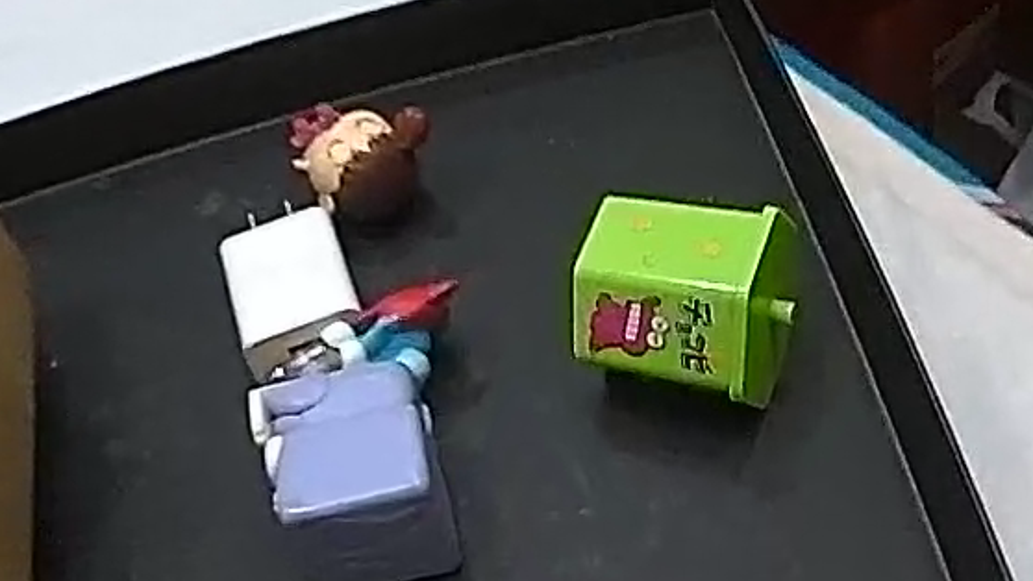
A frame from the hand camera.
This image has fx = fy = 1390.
Which way would a fan aimed from the green cube toy at column 680, row 304 at the white charger at column 289, row 295 push the air, right or left as seen by the camera?
left
From the camera's view, is it untrue that the lilac block toy at column 360, row 485 is not to the right of the green cube toy at column 680, row 304?
no
If the brown-haired figurine at column 360, row 156 were pushed directly away from the centre of the photo, which way would it move in the image, right or left?
left
Treating the picture as a map oriented with south at the top, which is further south: the brown-haired figurine at column 360, row 156 or the white charger at column 289, row 295?
the brown-haired figurine
If the arm reached for the image centre instead of the black tray at column 906, row 404, which way would it be off from the black tray at column 906, row 404, right or left?
left
